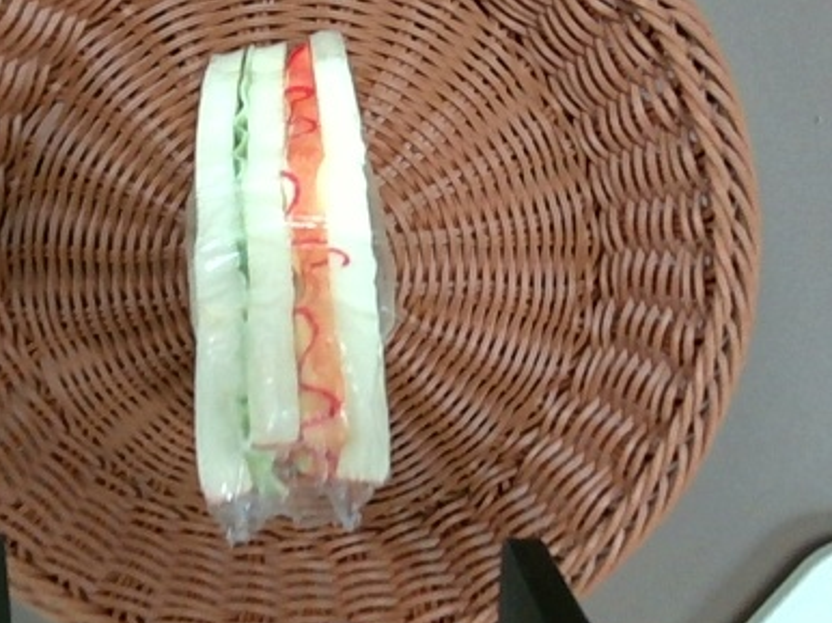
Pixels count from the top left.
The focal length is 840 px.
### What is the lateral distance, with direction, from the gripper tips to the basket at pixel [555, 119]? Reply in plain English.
Best guess: 9.6 centimetres right.

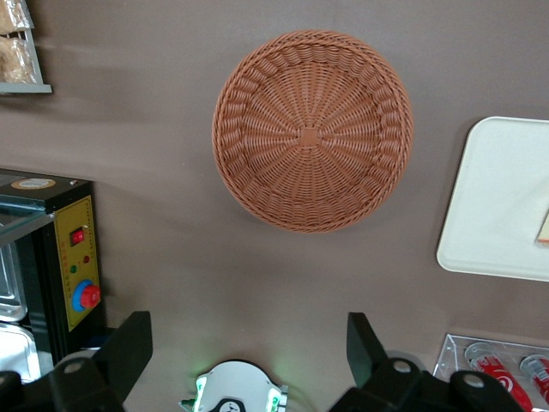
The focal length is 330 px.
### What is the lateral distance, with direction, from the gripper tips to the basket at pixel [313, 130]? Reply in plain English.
Best guess: 7.2 centimetres right.

